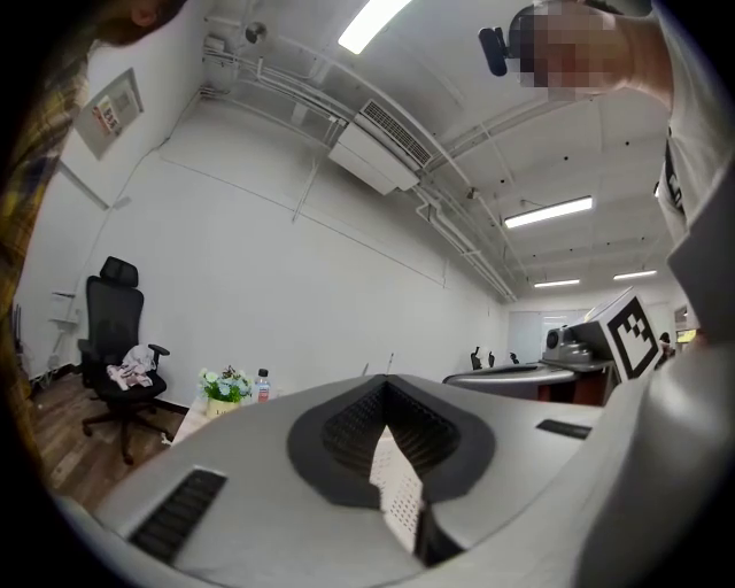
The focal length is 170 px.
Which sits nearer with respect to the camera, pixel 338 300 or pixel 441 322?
pixel 338 300

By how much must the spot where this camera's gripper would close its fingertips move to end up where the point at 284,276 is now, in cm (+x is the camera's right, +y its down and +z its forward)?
(-80.2, -19.2, 130.0)

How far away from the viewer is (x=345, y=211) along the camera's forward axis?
1803mm

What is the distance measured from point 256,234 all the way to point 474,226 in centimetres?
293.6

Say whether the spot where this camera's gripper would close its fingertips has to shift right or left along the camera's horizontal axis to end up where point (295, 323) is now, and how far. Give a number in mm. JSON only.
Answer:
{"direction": "left", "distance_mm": 713}

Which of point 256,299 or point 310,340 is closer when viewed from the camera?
point 256,299

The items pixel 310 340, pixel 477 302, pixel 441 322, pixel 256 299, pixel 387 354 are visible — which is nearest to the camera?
pixel 256 299

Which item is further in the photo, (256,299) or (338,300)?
(338,300)

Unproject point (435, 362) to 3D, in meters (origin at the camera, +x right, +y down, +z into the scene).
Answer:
(0.954, 1.105, 2.519)

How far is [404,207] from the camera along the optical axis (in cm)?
236.4

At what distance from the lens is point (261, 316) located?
1.275m

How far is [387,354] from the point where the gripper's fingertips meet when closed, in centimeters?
204.8

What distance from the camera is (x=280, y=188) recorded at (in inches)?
54.45

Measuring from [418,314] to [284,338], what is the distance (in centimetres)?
171.6

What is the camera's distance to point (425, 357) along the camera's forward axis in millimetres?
2397

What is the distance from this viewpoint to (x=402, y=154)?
1.433 meters

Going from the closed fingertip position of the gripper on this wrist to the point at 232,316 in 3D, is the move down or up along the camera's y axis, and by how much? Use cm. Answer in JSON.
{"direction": "down", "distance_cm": 14.0}

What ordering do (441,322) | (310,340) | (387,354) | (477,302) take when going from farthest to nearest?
(477,302) > (441,322) > (387,354) > (310,340)

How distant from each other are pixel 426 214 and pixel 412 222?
31.3 centimetres

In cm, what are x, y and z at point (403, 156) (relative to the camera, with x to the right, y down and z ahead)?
(28.6, -135.2, 145.4)

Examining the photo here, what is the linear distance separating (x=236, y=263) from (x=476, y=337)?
4232 millimetres

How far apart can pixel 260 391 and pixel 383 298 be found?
1694mm

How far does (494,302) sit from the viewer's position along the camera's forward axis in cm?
406.8

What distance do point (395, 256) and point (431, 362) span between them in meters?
1.663

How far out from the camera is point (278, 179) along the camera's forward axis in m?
1.362

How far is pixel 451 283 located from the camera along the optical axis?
9.426 feet

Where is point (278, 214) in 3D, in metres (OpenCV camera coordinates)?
(-0.880, -0.713, 1.382)
